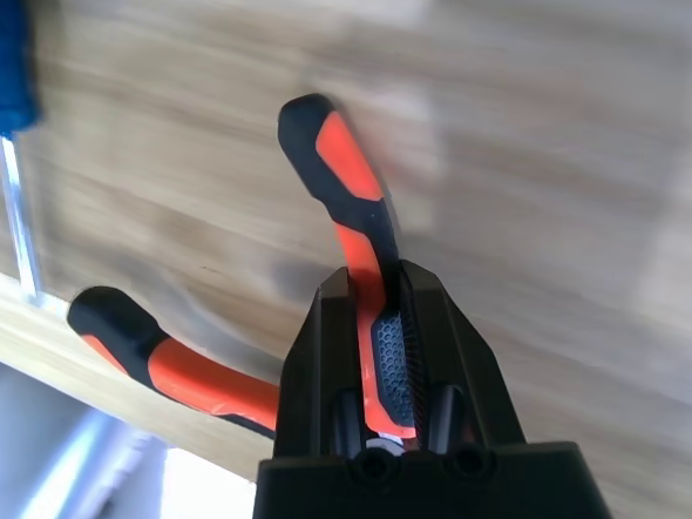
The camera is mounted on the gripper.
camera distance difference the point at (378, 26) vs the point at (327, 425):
1.2 inches
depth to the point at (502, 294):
5.0 inches
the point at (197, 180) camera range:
5.8 inches
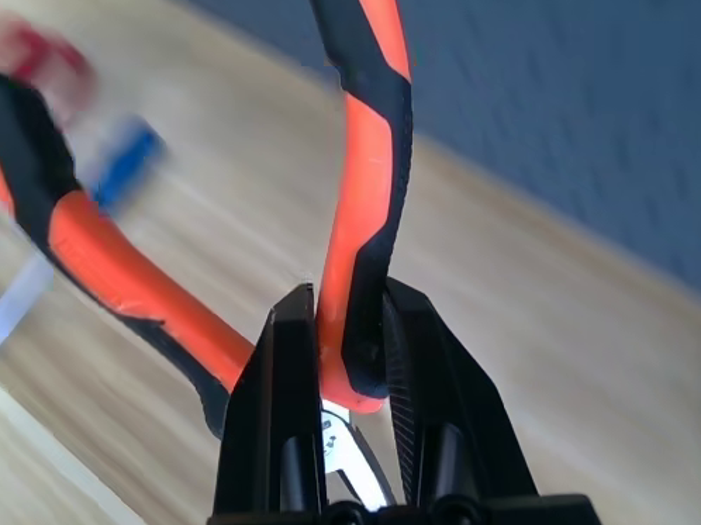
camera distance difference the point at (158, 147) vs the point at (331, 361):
7.4 inches
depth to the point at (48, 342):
10.8 inches
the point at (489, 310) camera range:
10.8 inches
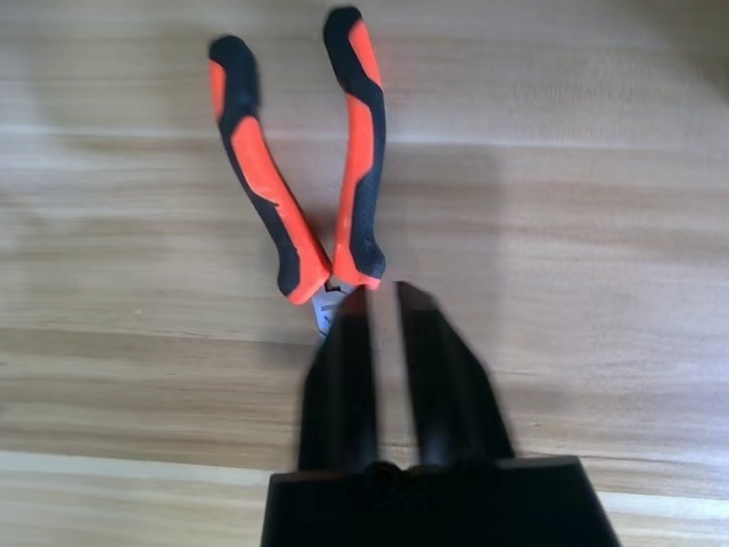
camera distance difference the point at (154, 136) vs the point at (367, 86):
0.9 inches
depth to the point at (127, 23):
6.7 inches
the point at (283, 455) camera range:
7.7 inches
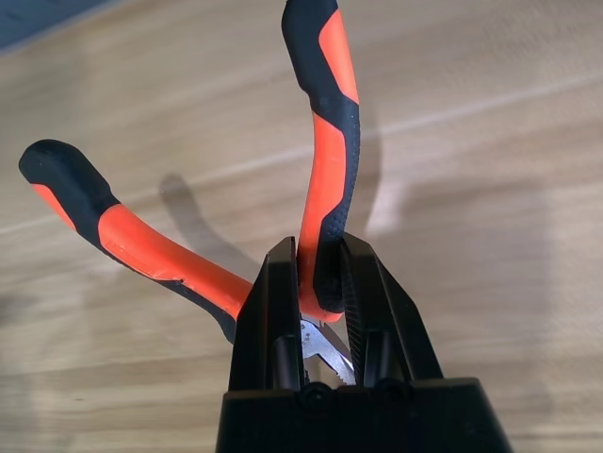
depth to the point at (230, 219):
6.8 inches
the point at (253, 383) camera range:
2.9 inches
